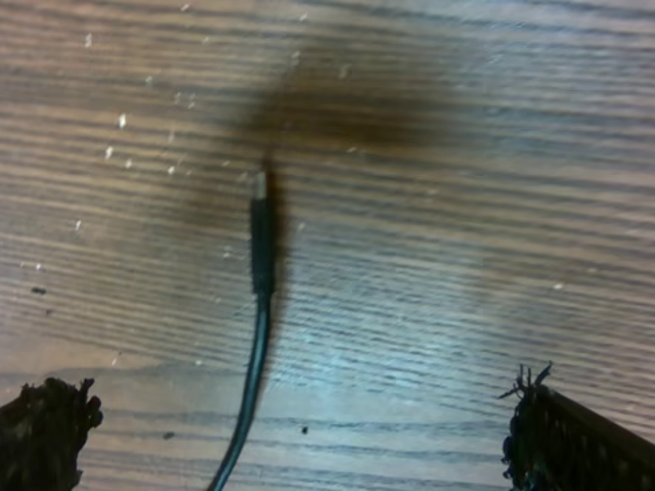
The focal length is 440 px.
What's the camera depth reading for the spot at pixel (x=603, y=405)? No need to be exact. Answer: About 0.13 metres.
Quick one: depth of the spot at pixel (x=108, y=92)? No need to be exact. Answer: That's 0.12 metres.
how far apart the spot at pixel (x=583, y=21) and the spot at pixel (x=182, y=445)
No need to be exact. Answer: It's about 0.18 metres.
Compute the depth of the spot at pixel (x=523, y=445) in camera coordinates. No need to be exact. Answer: Looks like 0.10 metres.
